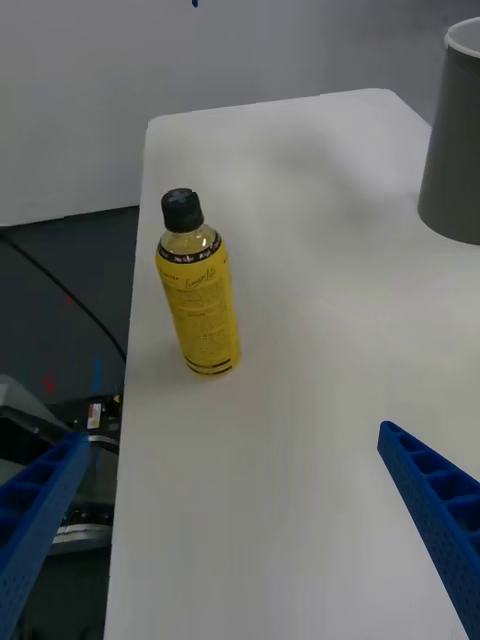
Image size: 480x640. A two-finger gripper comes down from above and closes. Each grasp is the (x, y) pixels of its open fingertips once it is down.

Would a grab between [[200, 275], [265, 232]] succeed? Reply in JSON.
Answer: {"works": false, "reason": "misses"}

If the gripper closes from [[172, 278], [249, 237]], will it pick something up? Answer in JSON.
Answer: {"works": false, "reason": "misses"}

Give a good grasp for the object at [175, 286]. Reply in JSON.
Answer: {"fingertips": [[147, 251], [223, 217]]}

